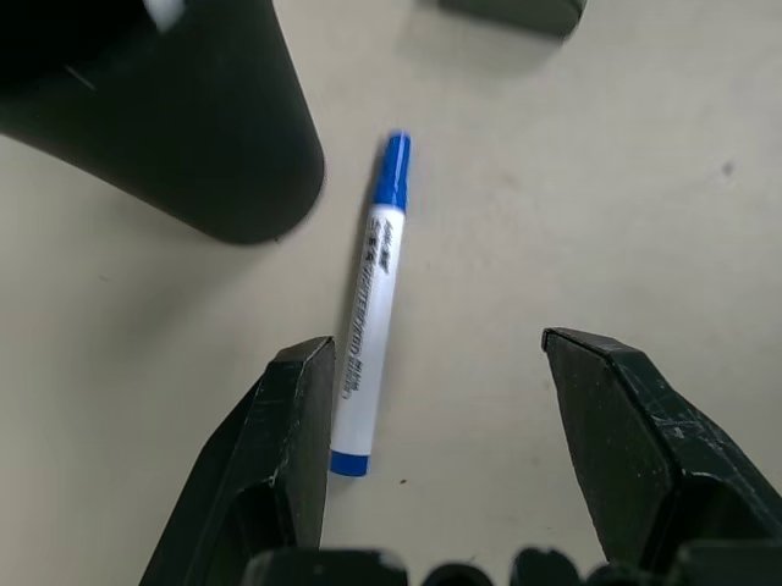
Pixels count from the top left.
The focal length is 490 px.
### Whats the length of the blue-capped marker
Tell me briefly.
0.124 m.

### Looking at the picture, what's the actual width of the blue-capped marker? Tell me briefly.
Close to 0.013 m.

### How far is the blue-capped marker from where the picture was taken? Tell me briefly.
It's 0.171 m away.

